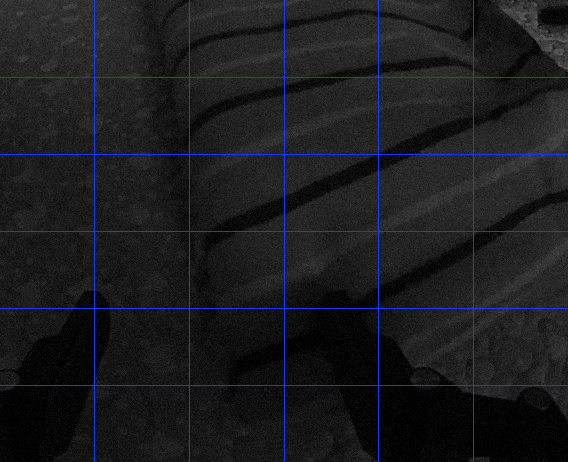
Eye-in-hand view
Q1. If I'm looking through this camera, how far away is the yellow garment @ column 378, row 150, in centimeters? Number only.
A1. 14.6

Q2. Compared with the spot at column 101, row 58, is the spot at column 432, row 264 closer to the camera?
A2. Yes.

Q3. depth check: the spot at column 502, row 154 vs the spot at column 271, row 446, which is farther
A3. spot at column 502, row 154

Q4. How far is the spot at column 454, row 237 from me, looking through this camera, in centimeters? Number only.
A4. 13.5

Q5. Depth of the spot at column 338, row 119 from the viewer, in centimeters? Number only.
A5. 15.4

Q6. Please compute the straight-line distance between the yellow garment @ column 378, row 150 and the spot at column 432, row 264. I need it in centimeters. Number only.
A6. 4.6

